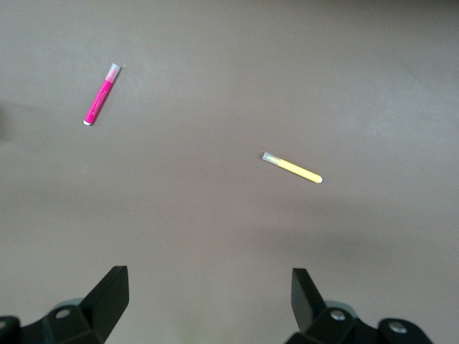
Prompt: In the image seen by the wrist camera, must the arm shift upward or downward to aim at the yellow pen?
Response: Up

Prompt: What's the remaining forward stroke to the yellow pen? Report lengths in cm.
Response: 41.6 cm

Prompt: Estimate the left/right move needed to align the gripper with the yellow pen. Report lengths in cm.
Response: 10.5 cm to the right

